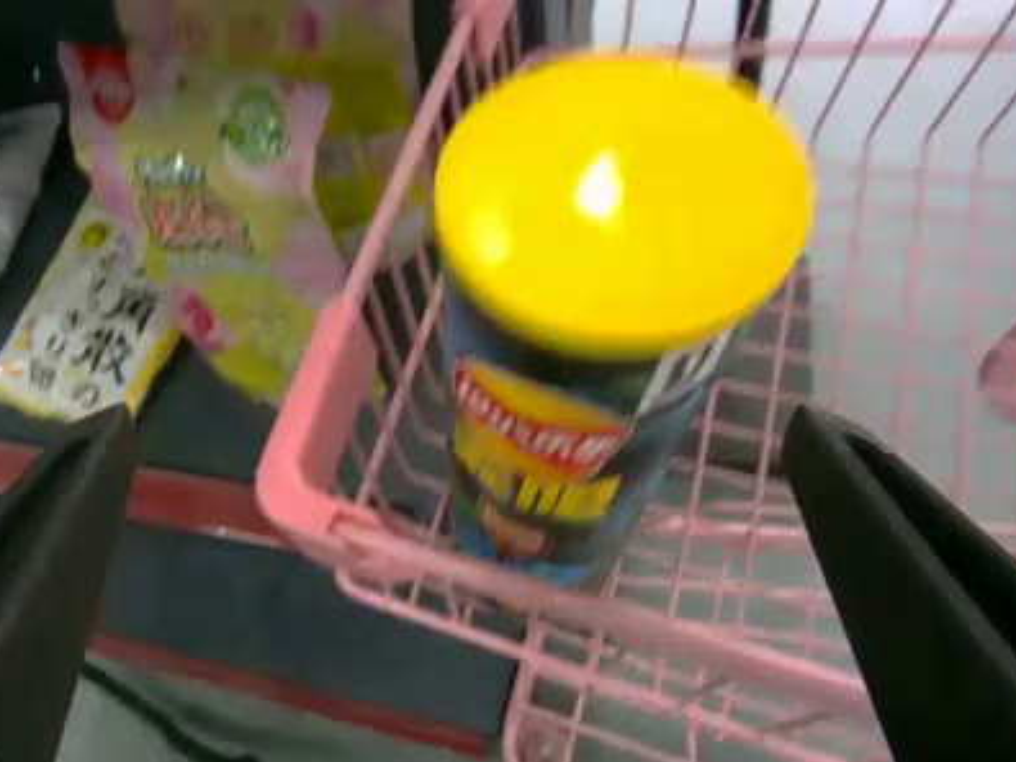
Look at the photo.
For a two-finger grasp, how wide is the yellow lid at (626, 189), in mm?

67 mm

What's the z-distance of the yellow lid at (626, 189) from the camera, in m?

0.156 m

